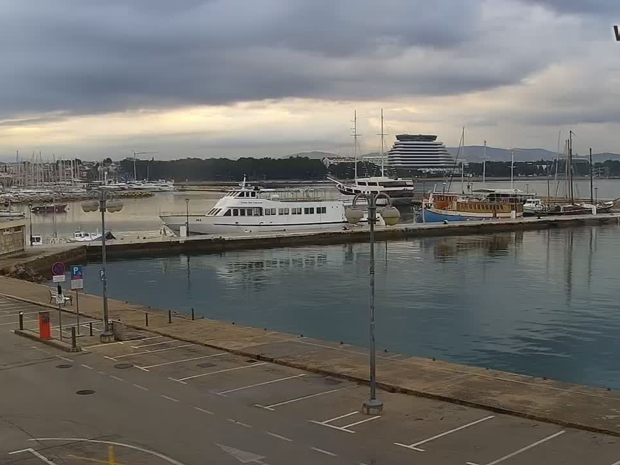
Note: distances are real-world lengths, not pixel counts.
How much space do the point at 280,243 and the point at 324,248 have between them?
4.82 metres

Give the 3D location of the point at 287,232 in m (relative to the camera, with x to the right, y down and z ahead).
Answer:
(-2.42, 0.04, 73.08)

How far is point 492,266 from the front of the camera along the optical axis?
52797 mm

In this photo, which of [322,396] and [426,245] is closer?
[322,396]

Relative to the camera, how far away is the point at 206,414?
1352 cm

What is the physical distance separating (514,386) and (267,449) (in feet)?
21.7

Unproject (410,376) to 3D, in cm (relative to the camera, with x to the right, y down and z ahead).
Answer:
(239, 341, 1642)

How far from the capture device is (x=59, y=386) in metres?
15.6

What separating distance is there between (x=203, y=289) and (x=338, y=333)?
52.9 feet

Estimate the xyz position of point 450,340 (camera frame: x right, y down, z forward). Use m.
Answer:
(5.71, 4.37, 28.08)

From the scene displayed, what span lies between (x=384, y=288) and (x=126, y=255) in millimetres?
26574

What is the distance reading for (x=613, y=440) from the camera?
39.3ft

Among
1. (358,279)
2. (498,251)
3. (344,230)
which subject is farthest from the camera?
(344,230)

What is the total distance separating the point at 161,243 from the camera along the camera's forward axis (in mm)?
62764

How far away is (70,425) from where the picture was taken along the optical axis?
12790mm

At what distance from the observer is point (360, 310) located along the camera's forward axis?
35111 mm

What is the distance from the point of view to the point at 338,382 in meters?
16.2

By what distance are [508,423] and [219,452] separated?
546cm

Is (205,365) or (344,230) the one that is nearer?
(205,365)

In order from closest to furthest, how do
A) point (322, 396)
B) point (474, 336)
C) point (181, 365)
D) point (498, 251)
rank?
point (322, 396) → point (181, 365) → point (474, 336) → point (498, 251)

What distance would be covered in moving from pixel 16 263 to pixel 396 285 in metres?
23.9

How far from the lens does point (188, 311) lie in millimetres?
34847
